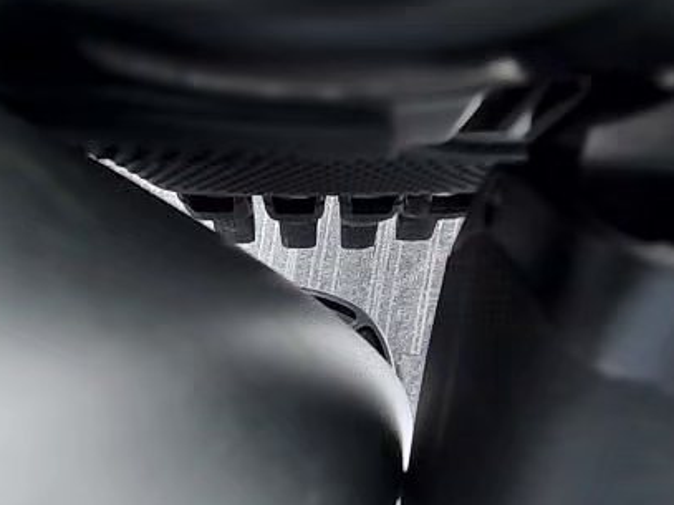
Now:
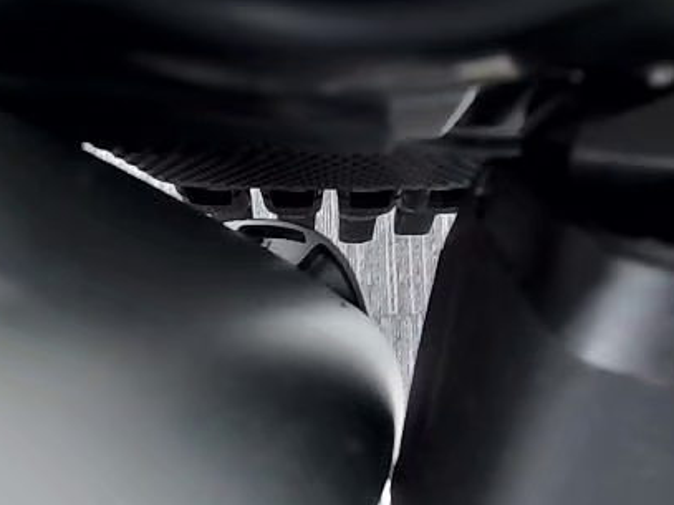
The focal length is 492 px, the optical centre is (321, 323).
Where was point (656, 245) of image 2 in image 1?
on the gripper
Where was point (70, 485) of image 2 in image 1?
out of view
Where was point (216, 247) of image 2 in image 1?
on the gripper
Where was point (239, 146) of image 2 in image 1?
on the gripper
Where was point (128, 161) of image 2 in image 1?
on the gripper
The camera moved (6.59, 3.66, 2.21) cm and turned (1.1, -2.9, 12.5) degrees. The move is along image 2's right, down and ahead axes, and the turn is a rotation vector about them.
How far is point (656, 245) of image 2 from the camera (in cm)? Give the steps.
Same point in image 1: it moves with the camera, so can't triangulate
Estimated depth ≈ 3.8 cm
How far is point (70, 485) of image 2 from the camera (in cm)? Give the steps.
Same point in image 1: out of view, so can't triangulate
Estimated depth ≈ 4.4 cm
